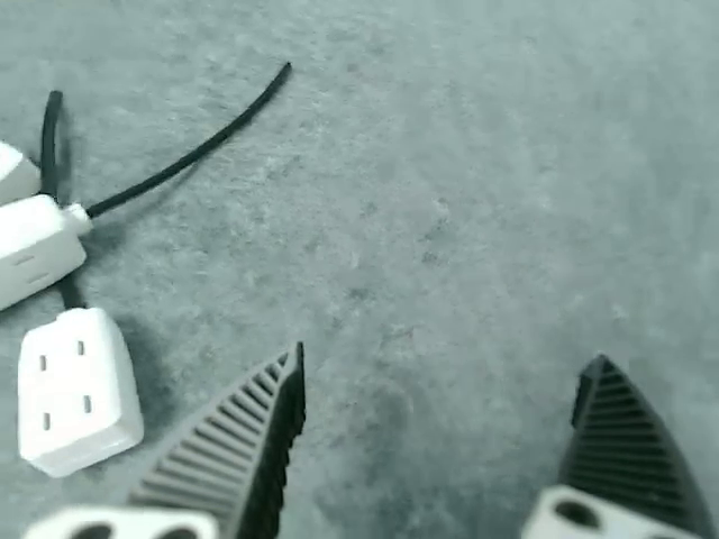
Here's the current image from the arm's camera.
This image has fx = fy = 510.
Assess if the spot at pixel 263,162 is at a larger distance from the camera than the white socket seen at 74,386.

Yes

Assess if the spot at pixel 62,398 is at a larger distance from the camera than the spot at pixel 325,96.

No

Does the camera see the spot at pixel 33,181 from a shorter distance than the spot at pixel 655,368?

No

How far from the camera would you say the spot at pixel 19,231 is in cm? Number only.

16.5

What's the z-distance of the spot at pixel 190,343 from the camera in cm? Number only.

16.6

